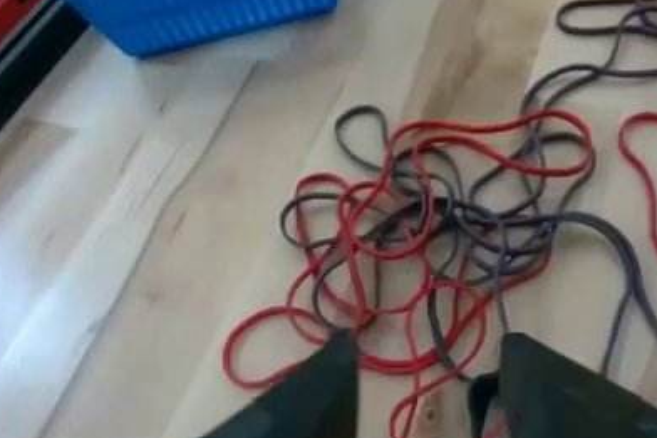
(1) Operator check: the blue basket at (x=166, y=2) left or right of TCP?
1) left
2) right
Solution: 1)
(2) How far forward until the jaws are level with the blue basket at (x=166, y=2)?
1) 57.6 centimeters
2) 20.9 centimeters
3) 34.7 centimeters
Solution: 2)
